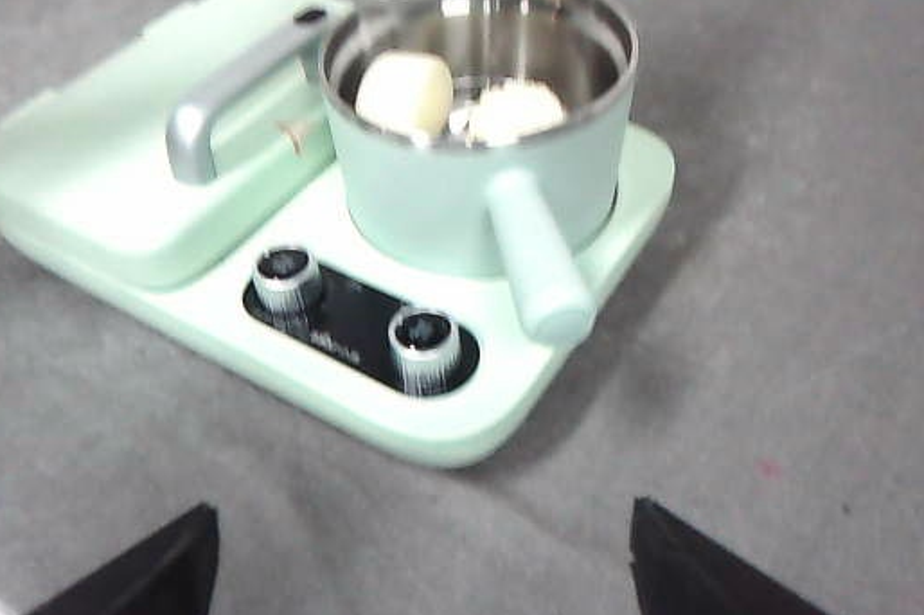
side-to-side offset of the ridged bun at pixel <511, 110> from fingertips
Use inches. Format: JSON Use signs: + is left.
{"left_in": -1.7}
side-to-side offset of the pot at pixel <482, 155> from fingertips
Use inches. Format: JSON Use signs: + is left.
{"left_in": -1.0}
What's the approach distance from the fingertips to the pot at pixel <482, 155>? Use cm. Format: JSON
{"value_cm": 25.6}
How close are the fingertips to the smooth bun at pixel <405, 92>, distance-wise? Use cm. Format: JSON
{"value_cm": 33.2}
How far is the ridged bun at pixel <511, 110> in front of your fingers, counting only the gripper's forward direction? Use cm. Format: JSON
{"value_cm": 31.4}
